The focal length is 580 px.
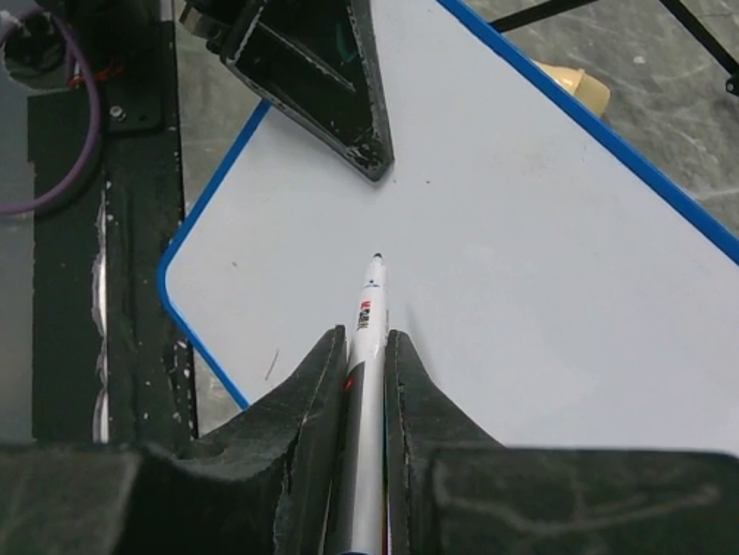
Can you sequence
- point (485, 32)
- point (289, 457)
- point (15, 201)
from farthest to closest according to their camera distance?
1. point (15, 201)
2. point (485, 32)
3. point (289, 457)

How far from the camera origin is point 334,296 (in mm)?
259

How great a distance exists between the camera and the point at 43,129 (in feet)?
1.636

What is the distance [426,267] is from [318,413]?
0.491ft

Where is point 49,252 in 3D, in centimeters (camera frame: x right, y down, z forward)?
(-25.9, -2.0, 46.9)

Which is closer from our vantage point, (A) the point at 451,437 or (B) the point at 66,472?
(B) the point at 66,472

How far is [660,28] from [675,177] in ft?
0.534

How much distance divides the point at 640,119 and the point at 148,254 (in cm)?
45.1

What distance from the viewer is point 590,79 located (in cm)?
47.8

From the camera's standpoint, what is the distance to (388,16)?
23.6cm

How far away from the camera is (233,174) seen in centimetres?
28.2

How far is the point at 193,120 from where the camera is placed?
511 mm

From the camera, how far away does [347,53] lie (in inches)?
9.19

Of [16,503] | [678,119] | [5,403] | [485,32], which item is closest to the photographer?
[16,503]

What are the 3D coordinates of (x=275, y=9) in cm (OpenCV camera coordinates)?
(-3.8, -11.0, 23.5)

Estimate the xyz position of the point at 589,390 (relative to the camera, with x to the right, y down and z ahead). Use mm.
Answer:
(81, 41, 208)

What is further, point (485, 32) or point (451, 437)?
point (485, 32)

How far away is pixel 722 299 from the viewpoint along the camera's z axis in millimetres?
188

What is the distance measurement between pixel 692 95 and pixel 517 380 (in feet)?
1.475

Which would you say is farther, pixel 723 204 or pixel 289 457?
pixel 723 204

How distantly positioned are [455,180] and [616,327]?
0.082 m

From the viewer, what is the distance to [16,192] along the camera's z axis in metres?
0.483

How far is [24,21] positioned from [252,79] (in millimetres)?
414
